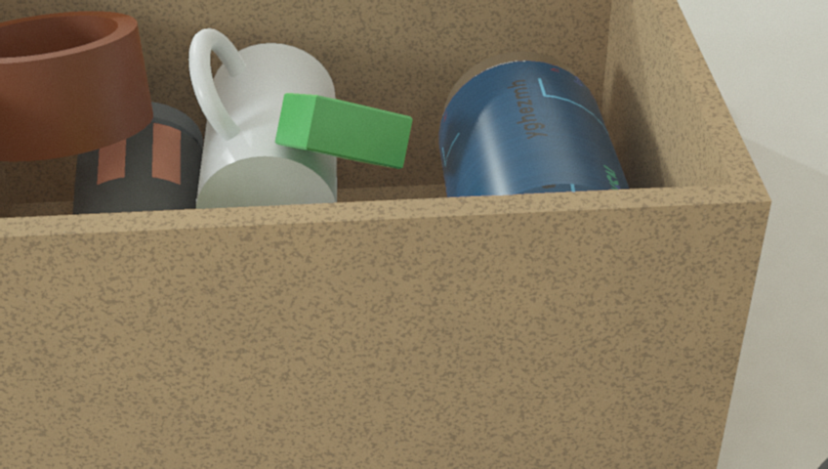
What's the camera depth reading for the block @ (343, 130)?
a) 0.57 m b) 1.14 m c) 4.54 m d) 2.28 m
a

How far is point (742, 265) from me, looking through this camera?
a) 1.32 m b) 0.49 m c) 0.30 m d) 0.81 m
b

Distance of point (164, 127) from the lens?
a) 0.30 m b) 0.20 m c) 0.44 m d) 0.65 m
d

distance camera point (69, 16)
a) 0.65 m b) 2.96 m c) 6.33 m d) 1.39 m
a

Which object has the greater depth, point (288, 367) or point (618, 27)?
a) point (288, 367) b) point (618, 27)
b

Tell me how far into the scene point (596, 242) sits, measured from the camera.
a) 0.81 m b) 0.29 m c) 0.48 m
c

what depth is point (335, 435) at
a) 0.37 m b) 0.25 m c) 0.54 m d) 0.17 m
c

